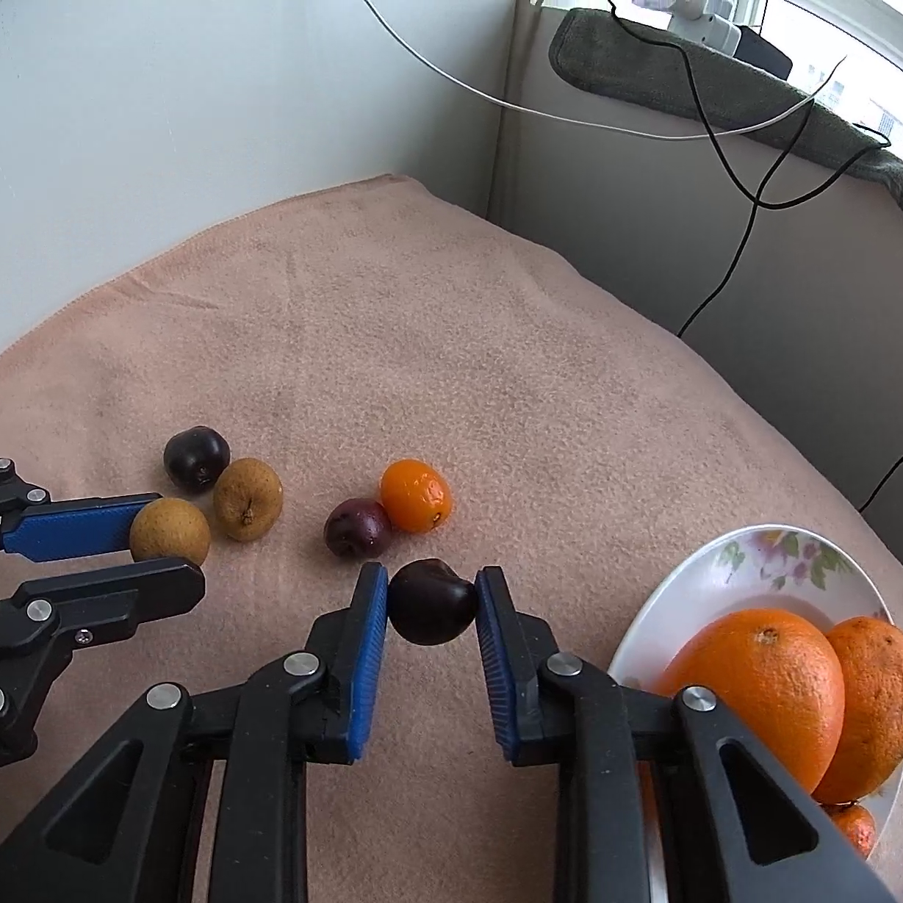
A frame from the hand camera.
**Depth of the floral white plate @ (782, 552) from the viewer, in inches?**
Looking through the camera, the floral white plate @ (782, 552) is about 5.4in away.

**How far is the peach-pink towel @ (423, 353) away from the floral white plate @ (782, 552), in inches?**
Between the peach-pink towel @ (423, 353) and the floral white plate @ (782, 552), the distance is 7.5in.

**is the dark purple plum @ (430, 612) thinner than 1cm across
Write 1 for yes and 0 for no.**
0

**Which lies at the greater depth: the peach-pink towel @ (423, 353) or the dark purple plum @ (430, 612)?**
Comparing the peach-pink towel @ (423, 353) with the dark purple plum @ (430, 612), the object at greater depth is the peach-pink towel.

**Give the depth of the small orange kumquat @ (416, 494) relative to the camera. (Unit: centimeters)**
The small orange kumquat @ (416, 494) is at a depth of 15.7cm.

